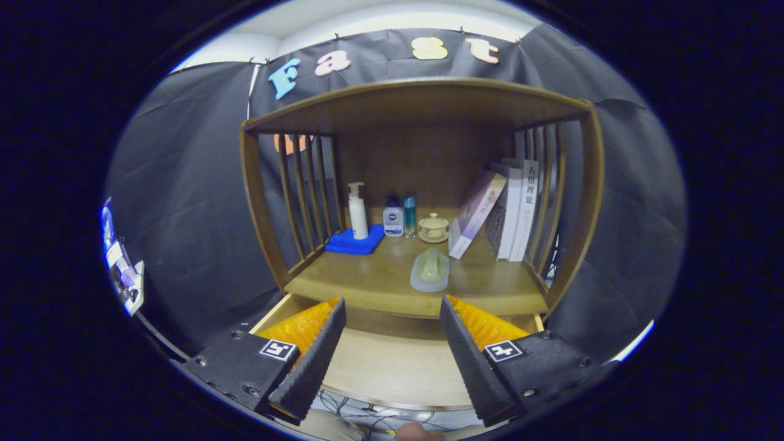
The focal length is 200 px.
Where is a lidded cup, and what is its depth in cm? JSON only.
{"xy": [433, 228], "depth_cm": 51.9}
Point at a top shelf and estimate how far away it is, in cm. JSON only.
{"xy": [422, 101], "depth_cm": 26.4}
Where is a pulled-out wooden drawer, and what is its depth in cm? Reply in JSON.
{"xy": [386, 367], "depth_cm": 27.4}
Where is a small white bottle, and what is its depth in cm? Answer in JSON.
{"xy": [393, 218], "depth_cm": 58.4}
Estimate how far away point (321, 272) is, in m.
0.42
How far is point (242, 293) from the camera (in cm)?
86.6
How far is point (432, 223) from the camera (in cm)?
53.4
